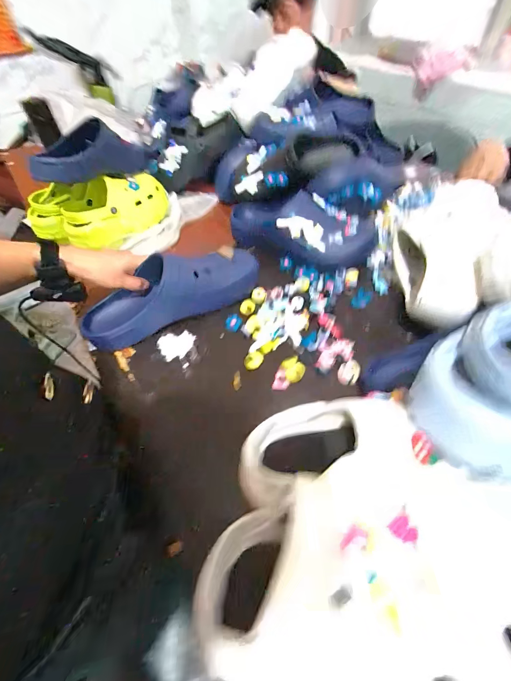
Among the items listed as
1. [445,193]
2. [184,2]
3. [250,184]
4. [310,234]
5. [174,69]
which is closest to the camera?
[445,193]

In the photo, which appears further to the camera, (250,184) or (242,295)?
(250,184)

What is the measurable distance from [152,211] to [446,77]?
1.53 meters

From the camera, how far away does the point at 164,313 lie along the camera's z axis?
498 mm

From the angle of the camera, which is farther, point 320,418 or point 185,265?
point 185,265

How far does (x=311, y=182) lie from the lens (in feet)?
2.00

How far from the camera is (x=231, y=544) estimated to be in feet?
0.91

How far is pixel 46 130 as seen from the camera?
768 millimetres

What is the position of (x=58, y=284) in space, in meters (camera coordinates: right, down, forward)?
(-0.291, -0.086, 0.439)

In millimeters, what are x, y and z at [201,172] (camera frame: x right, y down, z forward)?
(-141, -437, 745)

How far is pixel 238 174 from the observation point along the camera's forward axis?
2.333 feet

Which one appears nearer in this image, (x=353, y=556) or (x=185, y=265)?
(x=353, y=556)

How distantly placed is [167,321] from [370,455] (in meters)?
0.37

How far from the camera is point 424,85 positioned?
131.6 centimetres

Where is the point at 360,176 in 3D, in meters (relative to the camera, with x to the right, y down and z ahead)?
(0.210, -0.331, 0.575)

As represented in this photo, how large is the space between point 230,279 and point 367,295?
0.25 meters

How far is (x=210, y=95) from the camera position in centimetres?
76.3

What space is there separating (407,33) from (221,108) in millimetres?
1860

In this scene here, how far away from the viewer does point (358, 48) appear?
4.800 ft

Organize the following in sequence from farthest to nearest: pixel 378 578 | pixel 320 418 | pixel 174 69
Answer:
pixel 174 69, pixel 320 418, pixel 378 578

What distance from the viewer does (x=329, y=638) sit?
0.599 feet

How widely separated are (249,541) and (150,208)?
667 mm

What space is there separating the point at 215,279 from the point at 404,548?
41.5 centimetres
